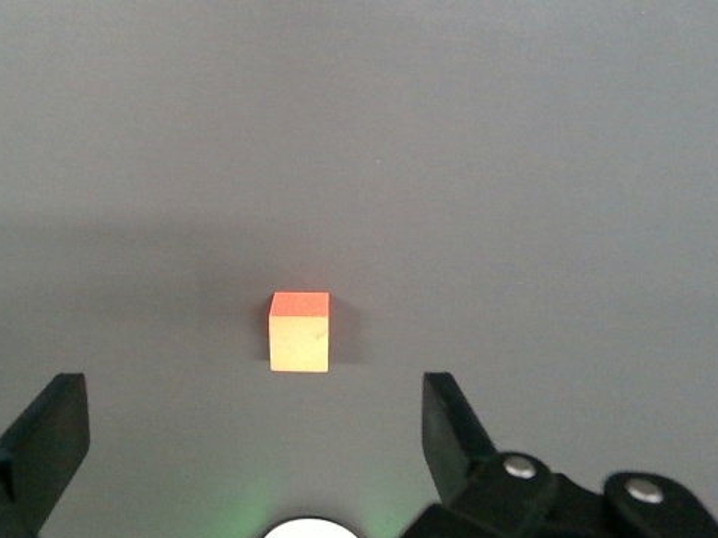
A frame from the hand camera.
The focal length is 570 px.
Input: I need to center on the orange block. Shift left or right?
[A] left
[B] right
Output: B
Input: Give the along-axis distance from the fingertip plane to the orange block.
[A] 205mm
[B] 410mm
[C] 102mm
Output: B
